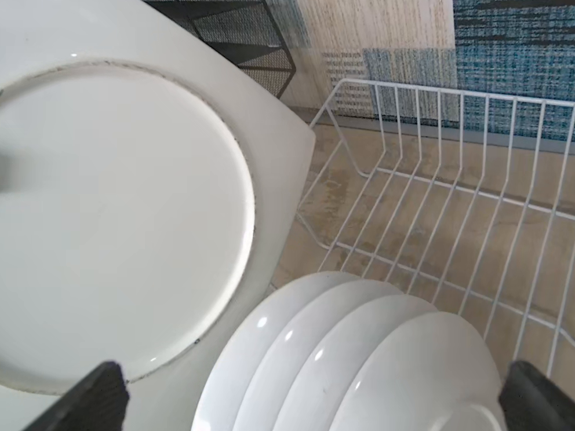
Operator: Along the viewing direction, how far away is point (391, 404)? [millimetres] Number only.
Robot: 211
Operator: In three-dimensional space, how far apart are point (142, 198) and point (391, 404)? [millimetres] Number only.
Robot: 164
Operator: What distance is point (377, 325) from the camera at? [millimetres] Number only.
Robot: 244
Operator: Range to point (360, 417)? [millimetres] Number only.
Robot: 206
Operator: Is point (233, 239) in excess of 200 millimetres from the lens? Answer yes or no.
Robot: Yes
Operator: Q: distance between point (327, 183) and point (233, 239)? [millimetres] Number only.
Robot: 322
